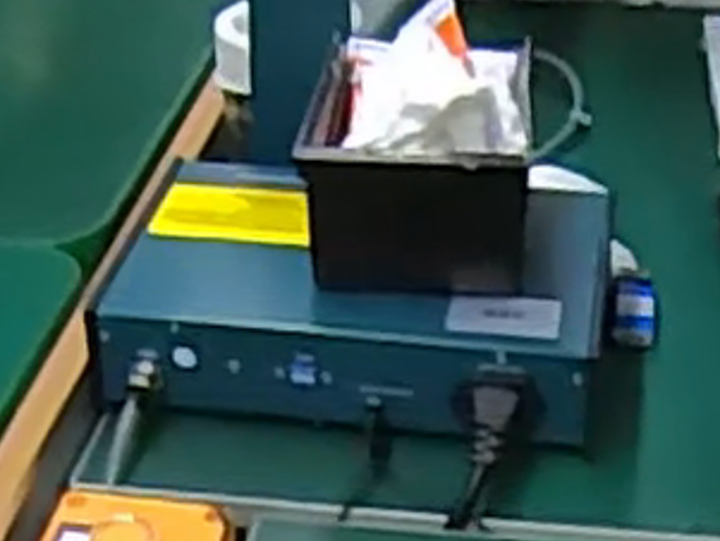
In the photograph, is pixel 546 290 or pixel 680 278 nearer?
pixel 546 290

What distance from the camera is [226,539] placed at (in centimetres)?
64.5

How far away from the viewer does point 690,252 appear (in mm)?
862

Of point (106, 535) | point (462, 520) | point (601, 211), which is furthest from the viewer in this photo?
point (601, 211)

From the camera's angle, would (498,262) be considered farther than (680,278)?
No

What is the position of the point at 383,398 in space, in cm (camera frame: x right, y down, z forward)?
(1.1, 5.7, 72.9)

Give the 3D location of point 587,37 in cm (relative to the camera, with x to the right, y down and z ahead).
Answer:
(15.9, -16.4, 113.6)

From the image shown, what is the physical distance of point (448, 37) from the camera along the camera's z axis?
31.49 inches

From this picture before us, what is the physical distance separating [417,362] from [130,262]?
5.99 inches

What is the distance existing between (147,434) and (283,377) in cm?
6.8

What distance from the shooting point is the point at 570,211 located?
80.1 cm

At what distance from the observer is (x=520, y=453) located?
0.722 metres

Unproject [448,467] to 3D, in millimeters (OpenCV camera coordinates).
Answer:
(39, 87, 714)

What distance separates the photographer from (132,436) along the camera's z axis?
739 mm

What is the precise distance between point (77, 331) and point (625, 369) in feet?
0.857

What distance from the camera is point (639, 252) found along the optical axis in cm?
86.6

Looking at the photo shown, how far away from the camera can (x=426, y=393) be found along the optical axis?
0.723 metres

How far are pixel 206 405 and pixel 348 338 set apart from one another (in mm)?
73

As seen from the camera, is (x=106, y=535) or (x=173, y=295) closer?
(x=106, y=535)

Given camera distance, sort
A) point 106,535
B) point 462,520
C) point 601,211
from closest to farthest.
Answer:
point 106,535 → point 462,520 → point 601,211

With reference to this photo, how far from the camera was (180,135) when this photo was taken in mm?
936

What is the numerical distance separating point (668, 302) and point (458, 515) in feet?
0.635

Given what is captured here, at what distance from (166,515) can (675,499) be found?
8.83 inches
